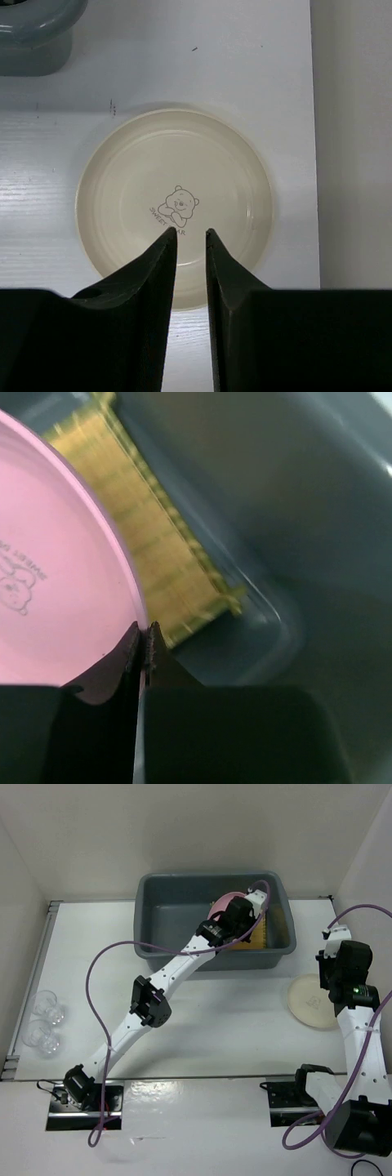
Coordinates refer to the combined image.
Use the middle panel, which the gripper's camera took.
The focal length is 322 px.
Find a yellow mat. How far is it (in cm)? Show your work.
Location: (157, 555)
Edge pixels: (71, 415), (208, 622)
Span in pixels = √((208 - 71)² + (622 - 415)²) = 248 px
Actual span ≈ 20.8 cm
Distance from the camera = focal length × actual span / span in pixels = 322 × 20.8 / 248 = 27.0 cm
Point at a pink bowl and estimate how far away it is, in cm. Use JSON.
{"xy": [2, 572], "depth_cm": 16.5}
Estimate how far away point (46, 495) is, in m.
0.137
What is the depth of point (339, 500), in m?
0.159
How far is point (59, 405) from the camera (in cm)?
28.9
